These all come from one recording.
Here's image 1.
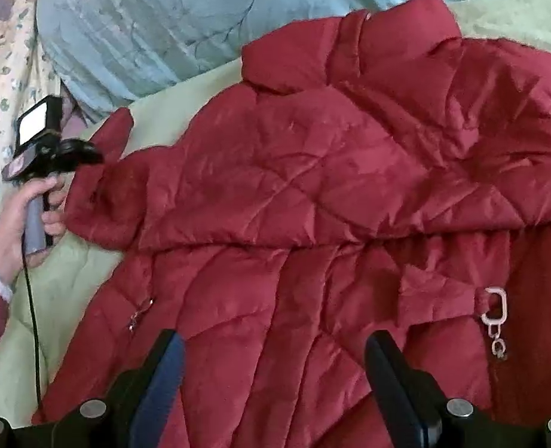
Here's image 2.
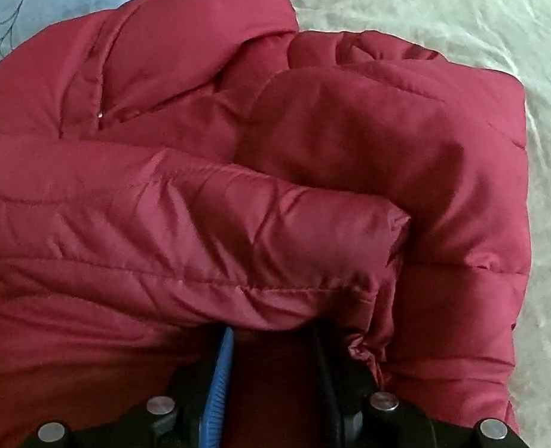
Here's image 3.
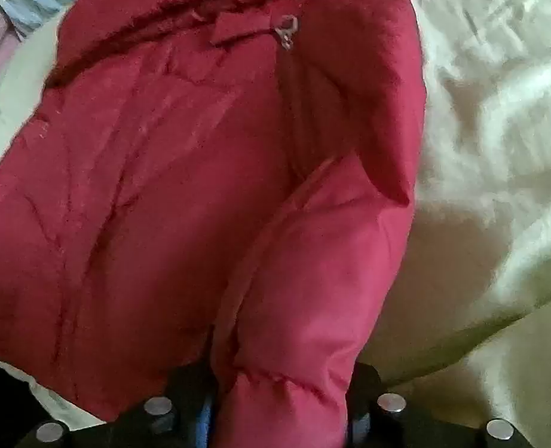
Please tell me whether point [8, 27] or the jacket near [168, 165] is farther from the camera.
point [8, 27]

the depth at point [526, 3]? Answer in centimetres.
17.9

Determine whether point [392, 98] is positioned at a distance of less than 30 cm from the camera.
Yes.

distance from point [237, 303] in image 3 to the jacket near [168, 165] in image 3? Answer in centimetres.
14.1

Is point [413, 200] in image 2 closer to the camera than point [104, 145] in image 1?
Yes.

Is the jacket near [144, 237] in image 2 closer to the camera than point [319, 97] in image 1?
Yes.

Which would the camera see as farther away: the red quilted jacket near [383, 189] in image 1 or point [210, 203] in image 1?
point [210, 203] in image 1

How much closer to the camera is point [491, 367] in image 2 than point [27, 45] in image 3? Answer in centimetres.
56.2

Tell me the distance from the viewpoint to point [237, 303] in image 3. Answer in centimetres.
9.6

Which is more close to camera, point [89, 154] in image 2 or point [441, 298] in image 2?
point [441, 298] in image 2

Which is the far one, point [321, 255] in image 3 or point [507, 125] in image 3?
point [507, 125] in image 3

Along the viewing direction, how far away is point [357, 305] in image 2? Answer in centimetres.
9.8

